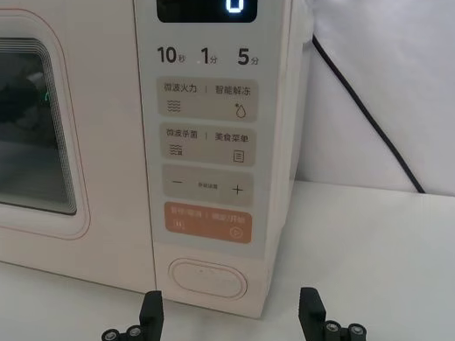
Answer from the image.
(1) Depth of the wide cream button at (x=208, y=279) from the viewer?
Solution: Approx. 24.7 centimetres
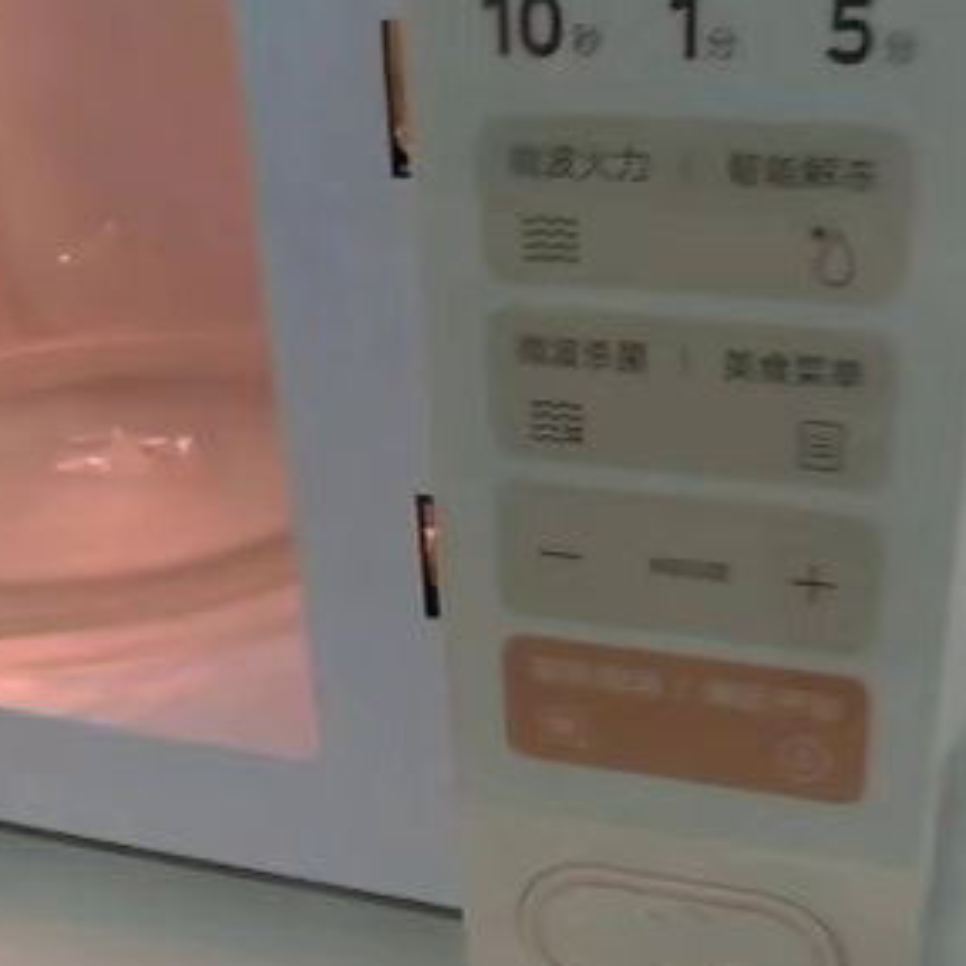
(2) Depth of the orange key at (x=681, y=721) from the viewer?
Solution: Approx. 21.2 centimetres
